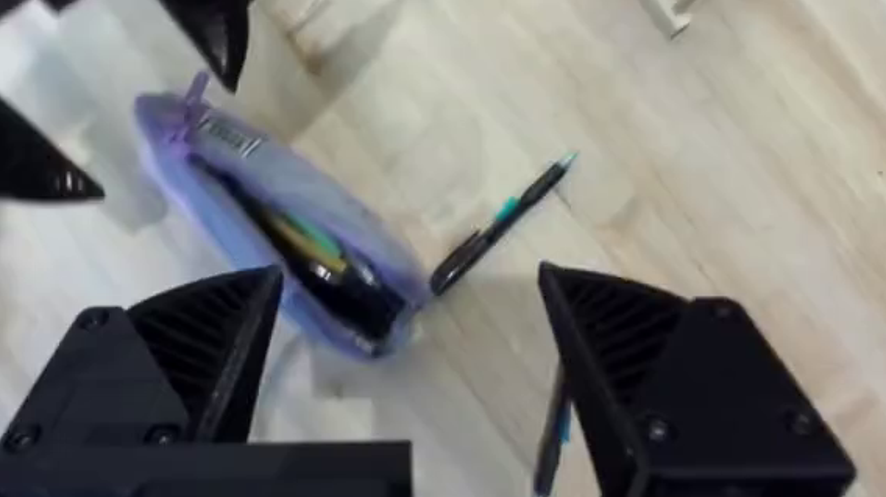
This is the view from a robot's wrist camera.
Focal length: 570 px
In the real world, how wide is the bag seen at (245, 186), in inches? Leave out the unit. 3.0
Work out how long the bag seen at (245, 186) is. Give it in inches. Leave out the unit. 8.5
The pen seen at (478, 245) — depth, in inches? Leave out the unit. 15.5
